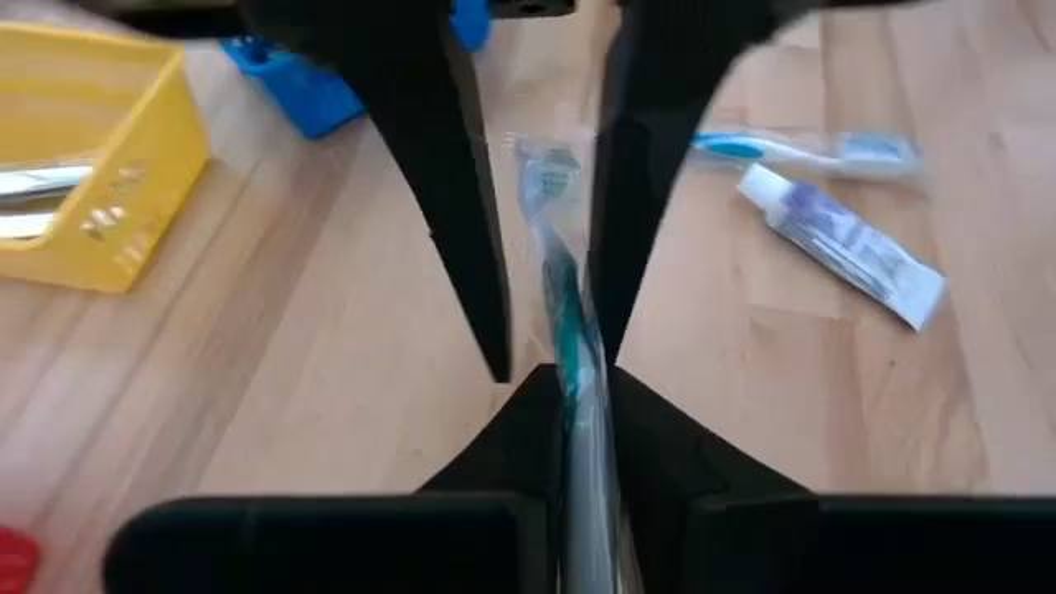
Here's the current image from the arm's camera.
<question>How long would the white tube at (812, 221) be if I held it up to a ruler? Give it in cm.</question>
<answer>10.4 cm</answer>
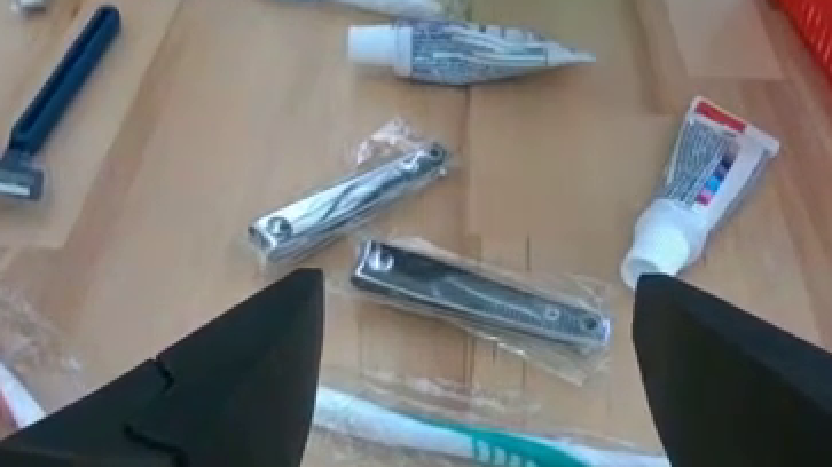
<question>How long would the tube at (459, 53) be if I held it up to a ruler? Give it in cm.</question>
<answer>10.4 cm</answer>
